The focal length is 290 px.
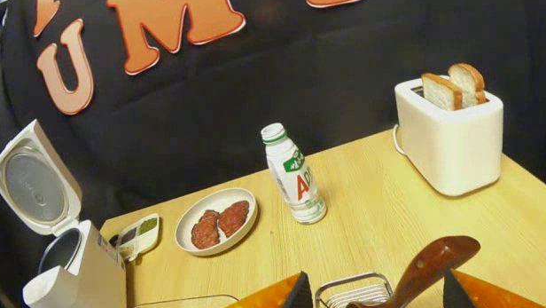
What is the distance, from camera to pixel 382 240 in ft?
1.167

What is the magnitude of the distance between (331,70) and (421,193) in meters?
0.386

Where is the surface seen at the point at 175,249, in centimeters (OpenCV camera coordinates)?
(-22.1, 21.8, 54.7)

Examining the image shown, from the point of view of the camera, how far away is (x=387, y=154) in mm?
553

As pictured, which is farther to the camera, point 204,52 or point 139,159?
point 139,159

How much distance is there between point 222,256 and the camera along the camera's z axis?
0.472 metres

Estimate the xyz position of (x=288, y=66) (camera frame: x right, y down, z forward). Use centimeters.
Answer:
(2.6, -22.8, 63.3)

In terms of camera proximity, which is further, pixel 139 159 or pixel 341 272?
pixel 139 159

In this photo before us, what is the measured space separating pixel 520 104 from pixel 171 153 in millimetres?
1030

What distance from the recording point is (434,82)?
34.1 centimetres

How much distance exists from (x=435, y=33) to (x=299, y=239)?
607mm

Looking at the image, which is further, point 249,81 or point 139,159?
point 139,159

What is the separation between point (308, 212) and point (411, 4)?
22.41 inches

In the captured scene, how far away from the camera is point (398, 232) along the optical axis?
35.4 centimetres

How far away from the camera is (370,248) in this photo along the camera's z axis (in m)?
0.353

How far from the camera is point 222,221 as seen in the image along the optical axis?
547 millimetres

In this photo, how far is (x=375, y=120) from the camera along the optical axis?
2.217ft
